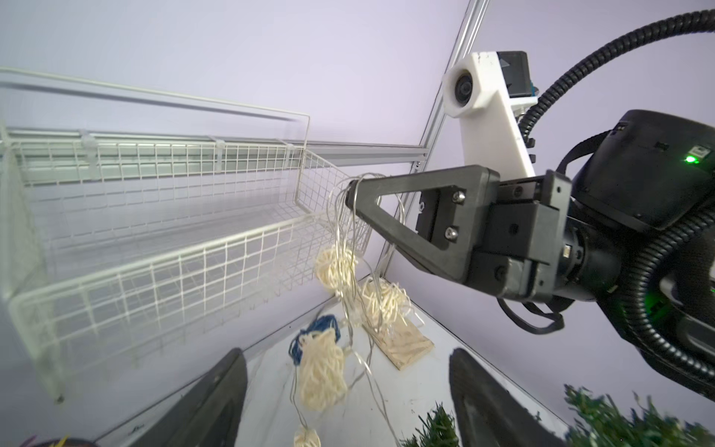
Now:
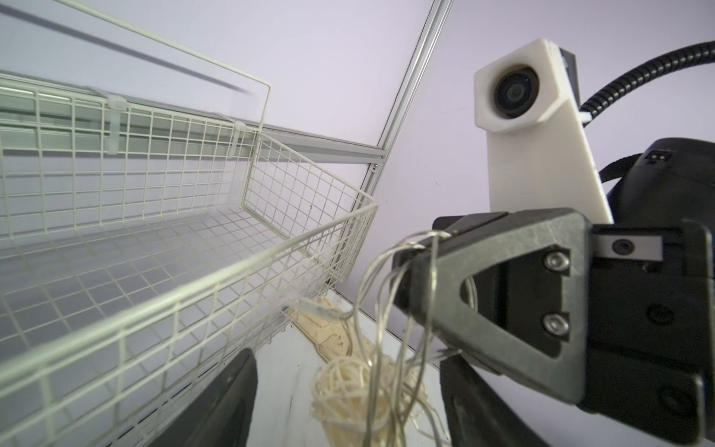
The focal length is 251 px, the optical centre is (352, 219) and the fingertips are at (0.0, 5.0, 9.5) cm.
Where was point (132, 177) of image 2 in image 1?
[228, 185]
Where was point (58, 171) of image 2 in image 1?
[194, 184]
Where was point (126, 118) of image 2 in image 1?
[225, 151]
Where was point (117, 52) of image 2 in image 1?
[221, 113]
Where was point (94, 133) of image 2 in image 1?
[210, 162]
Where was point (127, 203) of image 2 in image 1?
[225, 201]
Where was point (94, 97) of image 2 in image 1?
[210, 142]
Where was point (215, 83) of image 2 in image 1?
[276, 119]
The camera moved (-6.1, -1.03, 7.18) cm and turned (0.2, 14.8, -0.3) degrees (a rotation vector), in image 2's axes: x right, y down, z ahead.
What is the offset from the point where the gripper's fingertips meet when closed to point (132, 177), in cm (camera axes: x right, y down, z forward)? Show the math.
Same point in image 1: (228, 185)
Lens distortion: small
Corrected for the turn = (228, 185) rotated by (-0.2, -14.8, 0.3) degrees = (133, 179)
Parallax in y = 179 - 177 = 2 px, too small to triangulate
Depth ~ 19.1 cm
Right of the camera = (x - centre x) * depth / focal length = (132 - 352) * 19.1 / 251 = -16.7 cm
Down from the camera = (y - centre y) * depth / focal length = (177 - 219) * 19.1 / 251 = -3.2 cm
Offset = (right, down, depth) - fingertips = (-16.7, -3.2, 19.1) - (0.0, 5.0, 9.5) = (-16.7, -8.2, 9.6) cm
Between the fingers? no
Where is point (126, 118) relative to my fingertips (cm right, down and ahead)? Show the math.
Same point in image 1: (225, 151)
Lens distortion: small
Corrected for the turn = (225, 151) rotated by (-0.2, -14.8, 0.3) degrees = (130, 138)
Parallax in y = 138 - 118 = 20 px
Pixels from centre = 138 - 219 = -81 px
Depth = (focal length * move down - pixels from centre * move ahead) / parallax = (251 * (-1.03) - (-81) * 7.18) / 20 = (-258.53 - (-581.58)) / 20 = 323.05 / 20 = 16.2 cm
Right of the camera ~ -14.6 cm
Down from the camera ~ -6.1 cm
Offset = (right, down, depth) - fingertips = (-14.6, -6.1, 16.2) - (0.0, 5.0, 9.5) = (-14.6, -11.1, 6.7) cm
Between the fingers? no
